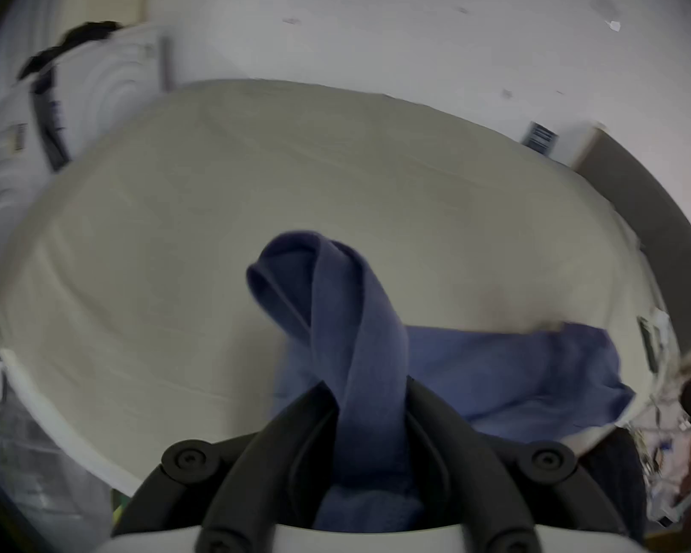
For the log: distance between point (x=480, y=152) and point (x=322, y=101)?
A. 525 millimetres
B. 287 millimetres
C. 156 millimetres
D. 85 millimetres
A.
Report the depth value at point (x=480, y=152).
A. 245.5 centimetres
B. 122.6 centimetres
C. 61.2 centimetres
C.
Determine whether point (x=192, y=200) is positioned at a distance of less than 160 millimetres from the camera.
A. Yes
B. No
B.
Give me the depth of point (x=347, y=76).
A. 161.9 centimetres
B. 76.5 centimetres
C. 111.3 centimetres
B.
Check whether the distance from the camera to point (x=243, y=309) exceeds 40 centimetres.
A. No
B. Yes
A.
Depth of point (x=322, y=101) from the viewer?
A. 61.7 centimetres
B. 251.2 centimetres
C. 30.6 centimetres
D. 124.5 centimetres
A.
